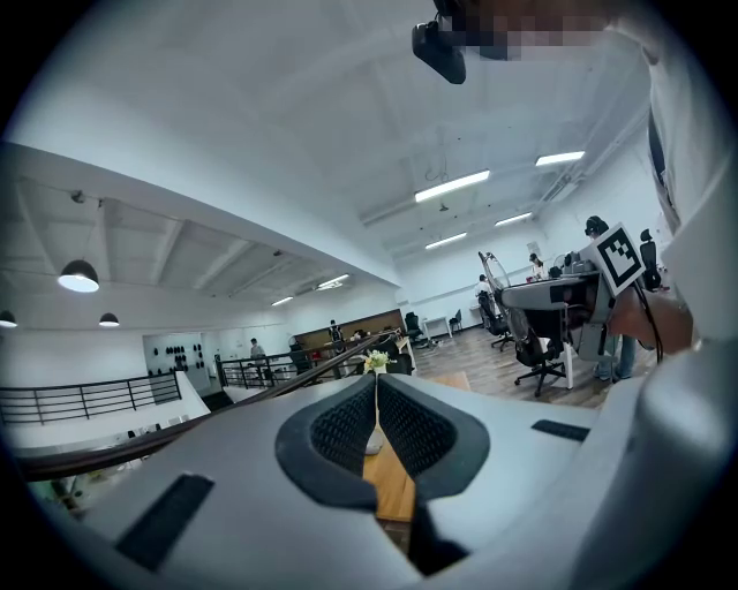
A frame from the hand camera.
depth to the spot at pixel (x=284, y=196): 5.2 feet.
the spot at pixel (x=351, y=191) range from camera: 9.5 feet.
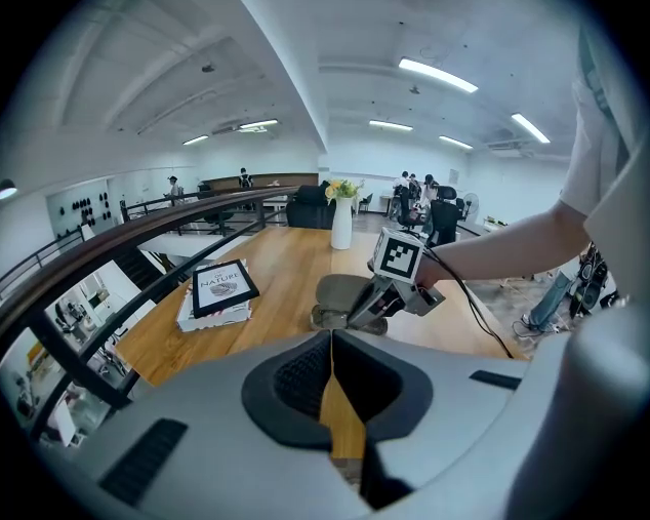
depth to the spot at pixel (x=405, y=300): 0.8 feet.
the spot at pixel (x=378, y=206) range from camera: 16.8 feet.
